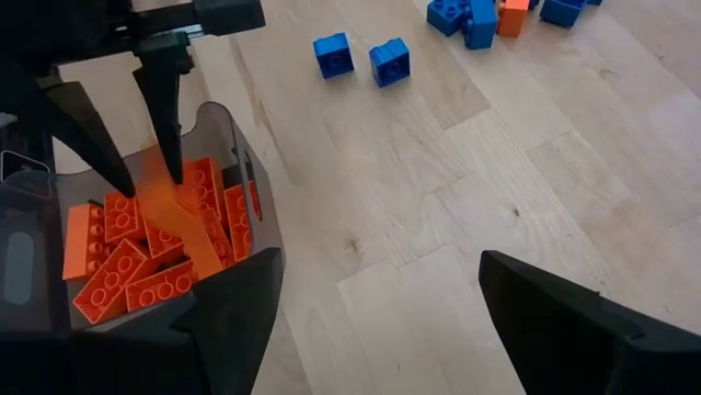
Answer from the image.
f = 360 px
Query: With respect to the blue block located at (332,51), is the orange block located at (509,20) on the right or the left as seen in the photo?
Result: right
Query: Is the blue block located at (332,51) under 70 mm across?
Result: yep
